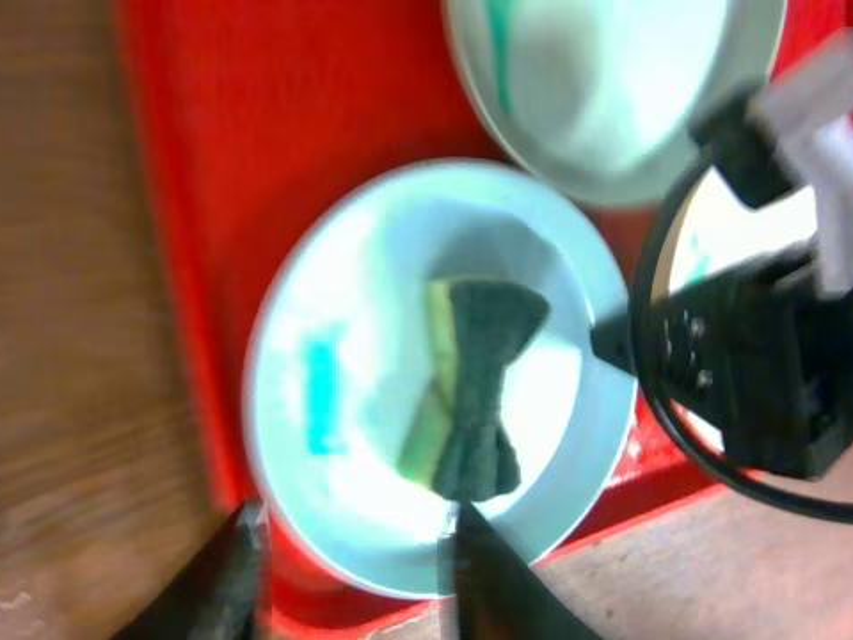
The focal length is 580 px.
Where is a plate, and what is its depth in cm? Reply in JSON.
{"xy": [454, 216], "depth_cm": 26.1}
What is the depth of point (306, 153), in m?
0.241
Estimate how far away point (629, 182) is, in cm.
29.0
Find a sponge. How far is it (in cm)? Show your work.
Pixel: (486, 312)
Edge pixels: (454, 498), (491, 280)
Span in the image = sqrt((491 - 454)^2 + (498 - 280)^2) = 221 px
True span: about 10.3 cm
Depth = focal length * true span / span in the image = 580 * 10.3 / 221 = 27.0 cm
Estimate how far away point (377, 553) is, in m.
0.263
